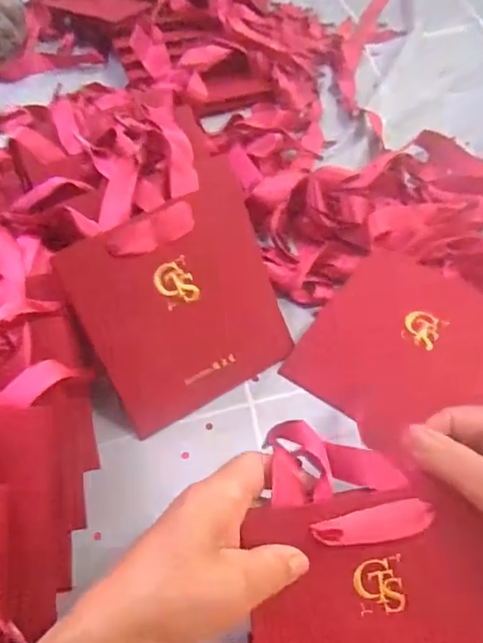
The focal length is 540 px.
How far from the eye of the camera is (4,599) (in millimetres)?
256

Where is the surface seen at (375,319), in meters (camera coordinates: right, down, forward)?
(0.103, 0.001, 0.432)

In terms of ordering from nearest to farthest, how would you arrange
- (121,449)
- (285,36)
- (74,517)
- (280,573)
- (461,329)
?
(280,573), (74,517), (121,449), (461,329), (285,36)

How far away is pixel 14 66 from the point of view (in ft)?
2.35

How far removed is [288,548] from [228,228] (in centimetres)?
24.2

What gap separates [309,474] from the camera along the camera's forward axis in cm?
28.6

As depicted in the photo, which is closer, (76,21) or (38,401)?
(38,401)

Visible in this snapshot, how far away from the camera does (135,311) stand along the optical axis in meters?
0.37

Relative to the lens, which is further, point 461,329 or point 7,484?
point 461,329

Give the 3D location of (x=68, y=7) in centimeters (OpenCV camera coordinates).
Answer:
(-24.1, -42.4, 79.1)

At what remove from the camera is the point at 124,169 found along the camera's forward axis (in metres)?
0.41

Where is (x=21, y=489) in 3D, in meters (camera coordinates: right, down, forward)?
(-0.125, 0.096, 0.285)

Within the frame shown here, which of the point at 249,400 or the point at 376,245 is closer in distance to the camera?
the point at 249,400

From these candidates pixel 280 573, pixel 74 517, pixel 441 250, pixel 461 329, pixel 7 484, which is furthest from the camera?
pixel 441 250

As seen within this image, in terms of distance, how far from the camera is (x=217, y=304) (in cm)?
39.9

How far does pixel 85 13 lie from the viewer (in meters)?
0.79

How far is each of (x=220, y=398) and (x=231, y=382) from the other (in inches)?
0.61

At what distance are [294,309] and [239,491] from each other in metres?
0.22

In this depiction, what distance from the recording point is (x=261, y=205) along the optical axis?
50.2cm

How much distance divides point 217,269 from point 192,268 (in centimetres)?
2.0

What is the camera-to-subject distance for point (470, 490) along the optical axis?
10.64 inches

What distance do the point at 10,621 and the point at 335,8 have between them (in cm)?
84.9

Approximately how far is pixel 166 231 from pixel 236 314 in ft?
0.27
